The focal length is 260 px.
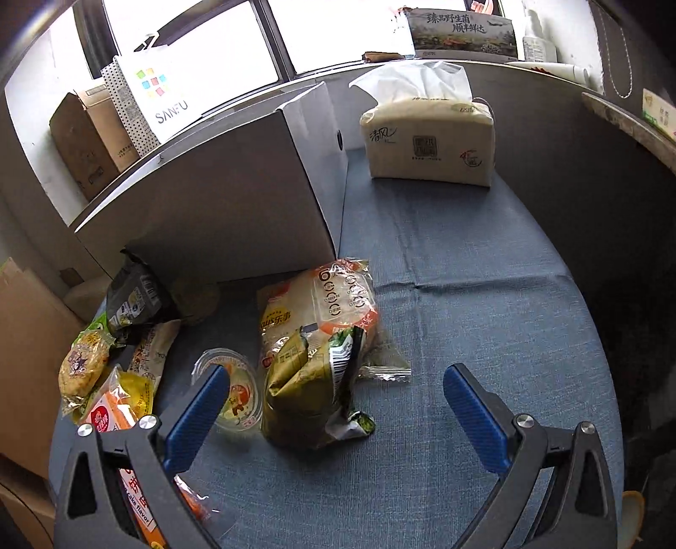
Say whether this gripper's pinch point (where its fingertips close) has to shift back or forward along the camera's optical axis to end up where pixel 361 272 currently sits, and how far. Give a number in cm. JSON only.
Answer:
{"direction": "forward", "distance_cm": 3.8}

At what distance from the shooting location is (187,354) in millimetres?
182

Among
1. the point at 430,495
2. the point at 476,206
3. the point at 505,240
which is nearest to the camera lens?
the point at 430,495

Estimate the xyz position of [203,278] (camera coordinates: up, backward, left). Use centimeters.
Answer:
(1.4, -22.3, 12.2)

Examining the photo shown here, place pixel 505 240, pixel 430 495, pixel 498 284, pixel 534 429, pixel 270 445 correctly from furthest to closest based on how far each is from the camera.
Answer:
pixel 505 240 → pixel 498 284 → pixel 270 445 → pixel 430 495 → pixel 534 429

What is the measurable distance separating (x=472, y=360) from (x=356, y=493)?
0.301 feet

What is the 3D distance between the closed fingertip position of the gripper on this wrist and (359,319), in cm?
2.7

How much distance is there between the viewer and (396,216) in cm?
21.8

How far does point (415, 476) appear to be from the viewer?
0.096m

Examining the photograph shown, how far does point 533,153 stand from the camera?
11.87 inches

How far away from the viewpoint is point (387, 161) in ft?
0.813

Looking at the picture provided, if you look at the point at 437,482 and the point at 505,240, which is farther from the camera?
the point at 505,240

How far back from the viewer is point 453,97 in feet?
0.614

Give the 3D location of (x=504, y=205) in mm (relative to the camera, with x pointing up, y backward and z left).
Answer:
(81, -195, -160)

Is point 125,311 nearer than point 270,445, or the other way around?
point 270,445

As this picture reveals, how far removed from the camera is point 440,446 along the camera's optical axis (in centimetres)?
10.2

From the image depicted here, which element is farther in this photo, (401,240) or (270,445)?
(401,240)

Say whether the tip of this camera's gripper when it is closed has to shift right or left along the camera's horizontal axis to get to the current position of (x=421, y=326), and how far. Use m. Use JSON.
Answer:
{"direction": "right", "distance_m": 0.051}

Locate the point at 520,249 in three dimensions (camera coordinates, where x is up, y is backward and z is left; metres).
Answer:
(0.033, -0.160, -0.144)

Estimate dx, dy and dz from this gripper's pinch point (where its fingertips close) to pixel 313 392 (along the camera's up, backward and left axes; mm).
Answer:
(-2, 33, 9)

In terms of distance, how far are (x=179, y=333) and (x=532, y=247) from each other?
304mm

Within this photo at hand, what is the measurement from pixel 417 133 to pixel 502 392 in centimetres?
22.9

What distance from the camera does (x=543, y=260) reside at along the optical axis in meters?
0.148

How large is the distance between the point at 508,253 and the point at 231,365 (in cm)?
20.3

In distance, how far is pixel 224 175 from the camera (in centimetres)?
14.2

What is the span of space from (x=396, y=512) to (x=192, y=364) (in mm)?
170

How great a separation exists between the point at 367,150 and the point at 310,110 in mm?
102
